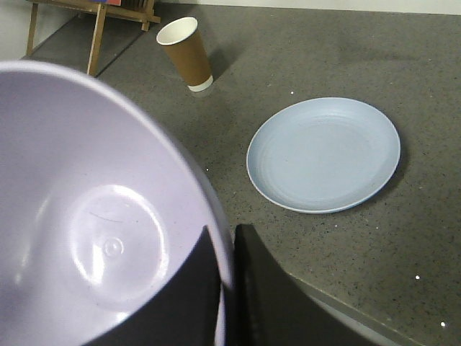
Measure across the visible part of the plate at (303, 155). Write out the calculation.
Actual size: about 21.6 cm
Endpoints: (247, 155), (399, 155)
Apparent size = 399 - 247 = 152 px
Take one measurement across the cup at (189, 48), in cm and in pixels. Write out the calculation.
Actual size: about 14.5 cm
Endpoints: (171, 22), (212, 82)
Apparent size = sqrt((212 - 171)^2 + (82 - 22)^2) = 73 px
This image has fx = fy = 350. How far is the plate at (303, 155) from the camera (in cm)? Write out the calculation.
Depth = focal length * actual size / apparent size = 350 * 21.6 / 152 = 49.7 cm
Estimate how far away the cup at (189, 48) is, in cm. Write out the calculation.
Depth = focal length * actual size / apparent size = 350 * 14.5 / 73 = 69.5 cm
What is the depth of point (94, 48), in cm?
91.8
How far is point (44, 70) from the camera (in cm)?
11.5
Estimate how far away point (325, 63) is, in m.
0.69
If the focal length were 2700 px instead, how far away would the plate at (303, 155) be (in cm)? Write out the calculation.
Depth = focal length * actual size / apparent size = 2700 * 21.6 / 152 = 383.7 cm
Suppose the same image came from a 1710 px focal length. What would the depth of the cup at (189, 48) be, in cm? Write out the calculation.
Depth = focal length * actual size / apparent size = 1710 * 14.5 / 73 = 339.7 cm
